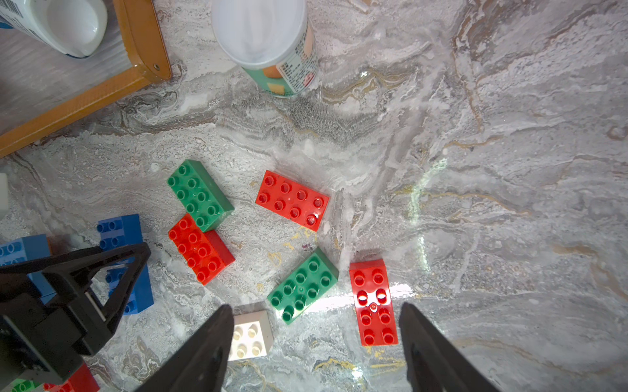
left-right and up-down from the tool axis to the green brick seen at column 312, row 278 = Left: 0.3 centimetres; down: 6.7 centimetres.
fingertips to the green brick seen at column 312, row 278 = 10.8 centimetres.
